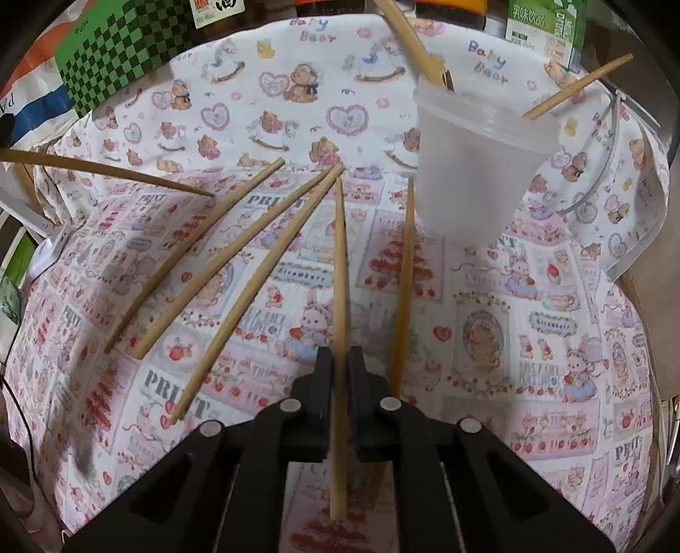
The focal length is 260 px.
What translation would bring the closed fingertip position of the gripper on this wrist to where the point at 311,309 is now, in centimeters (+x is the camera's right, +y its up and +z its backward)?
(-1.7, 2.4, -1.9)

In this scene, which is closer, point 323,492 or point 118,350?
point 323,492

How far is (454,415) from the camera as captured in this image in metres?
0.109

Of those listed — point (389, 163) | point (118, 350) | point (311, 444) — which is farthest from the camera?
point (389, 163)

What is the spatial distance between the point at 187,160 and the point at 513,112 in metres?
0.333

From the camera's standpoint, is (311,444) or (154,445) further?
(154,445)

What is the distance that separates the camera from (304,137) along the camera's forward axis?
8.22 inches

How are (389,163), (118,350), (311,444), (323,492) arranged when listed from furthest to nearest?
1. (389,163)
2. (118,350)
3. (323,492)
4. (311,444)

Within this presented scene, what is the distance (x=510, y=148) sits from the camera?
93 mm

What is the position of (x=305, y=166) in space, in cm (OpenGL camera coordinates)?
(-3.2, 11.6, -23.2)

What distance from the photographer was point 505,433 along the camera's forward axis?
100 millimetres

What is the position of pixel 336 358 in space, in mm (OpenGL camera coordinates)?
(-1, -34, -120)

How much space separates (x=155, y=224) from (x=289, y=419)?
237 mm

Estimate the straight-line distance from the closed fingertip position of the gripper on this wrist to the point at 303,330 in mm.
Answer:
27

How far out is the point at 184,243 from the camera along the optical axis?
18.6 cm

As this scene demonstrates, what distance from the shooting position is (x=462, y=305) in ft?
0.471

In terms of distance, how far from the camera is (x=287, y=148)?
22.3 centimetres

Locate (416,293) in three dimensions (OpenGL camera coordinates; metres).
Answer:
(0.047, -0.004, -0.150)

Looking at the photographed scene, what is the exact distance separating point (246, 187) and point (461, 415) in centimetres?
24.3

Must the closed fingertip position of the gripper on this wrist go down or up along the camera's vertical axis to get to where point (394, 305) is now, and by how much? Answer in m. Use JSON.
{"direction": "up", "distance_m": 0.026}

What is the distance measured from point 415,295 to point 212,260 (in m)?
0.142

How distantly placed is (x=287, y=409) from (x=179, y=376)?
0.094m

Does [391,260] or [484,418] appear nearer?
[484,418]

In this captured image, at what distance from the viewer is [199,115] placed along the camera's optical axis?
19.3 centimetres

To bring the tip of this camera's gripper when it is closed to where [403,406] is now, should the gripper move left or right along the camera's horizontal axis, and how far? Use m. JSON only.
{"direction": "right", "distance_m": 0.020}

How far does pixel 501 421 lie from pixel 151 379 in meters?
0.204

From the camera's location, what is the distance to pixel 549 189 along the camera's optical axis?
18.1cm
